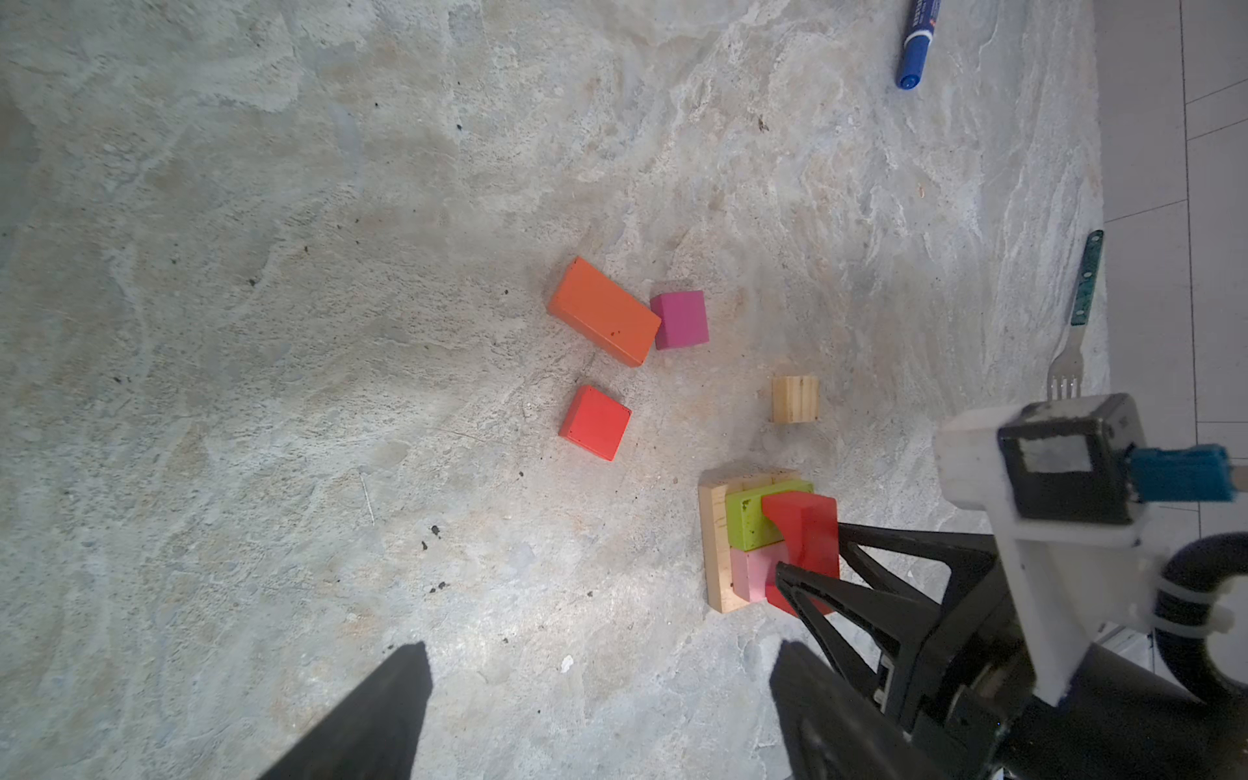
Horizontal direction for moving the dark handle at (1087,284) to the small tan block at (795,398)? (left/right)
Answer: left
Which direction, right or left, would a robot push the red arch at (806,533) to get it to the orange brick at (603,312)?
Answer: left
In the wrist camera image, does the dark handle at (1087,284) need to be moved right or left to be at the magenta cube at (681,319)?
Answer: left
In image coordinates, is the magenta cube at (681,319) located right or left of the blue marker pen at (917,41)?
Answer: left
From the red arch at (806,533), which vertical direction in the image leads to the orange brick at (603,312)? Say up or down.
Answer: up
